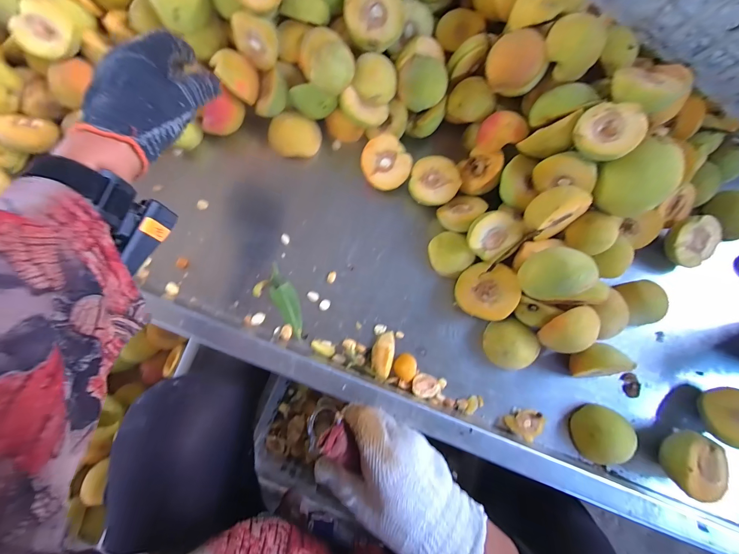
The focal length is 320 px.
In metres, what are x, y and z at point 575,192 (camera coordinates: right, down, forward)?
(0.213, -0.087, 0.329)

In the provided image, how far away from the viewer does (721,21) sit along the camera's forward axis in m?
0.34

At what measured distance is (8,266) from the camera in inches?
6.96

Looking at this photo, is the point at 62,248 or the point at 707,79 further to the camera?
the point at 707,79

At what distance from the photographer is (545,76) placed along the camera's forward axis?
0.38 m

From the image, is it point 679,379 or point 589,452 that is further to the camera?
point 679,379

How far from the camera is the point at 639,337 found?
41.5 cm

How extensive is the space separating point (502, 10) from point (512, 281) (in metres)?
0.34

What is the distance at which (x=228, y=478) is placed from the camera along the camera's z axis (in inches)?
13.73

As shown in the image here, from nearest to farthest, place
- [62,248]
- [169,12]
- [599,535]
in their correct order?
[62,248]
[599,535]
[169,12]

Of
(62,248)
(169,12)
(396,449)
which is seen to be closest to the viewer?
(62,248)

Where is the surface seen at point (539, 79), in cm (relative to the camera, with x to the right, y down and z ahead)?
(19.7, -22.9, 36.9)

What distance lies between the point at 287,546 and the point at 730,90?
2.311 ft

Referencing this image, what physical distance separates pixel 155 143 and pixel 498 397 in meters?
0.44

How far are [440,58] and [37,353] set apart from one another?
1.611ft

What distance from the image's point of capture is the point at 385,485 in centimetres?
23.9

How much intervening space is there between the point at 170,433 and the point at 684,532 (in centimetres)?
50.4

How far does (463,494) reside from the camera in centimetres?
26.9

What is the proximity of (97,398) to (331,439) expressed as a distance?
0.556 feet

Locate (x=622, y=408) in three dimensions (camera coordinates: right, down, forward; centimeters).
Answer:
(30.2, 15.7, 37.9)

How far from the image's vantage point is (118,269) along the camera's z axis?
0.24 metres

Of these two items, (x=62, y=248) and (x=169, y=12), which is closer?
(x=62, y=248)

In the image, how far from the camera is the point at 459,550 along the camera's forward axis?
9.06 inches
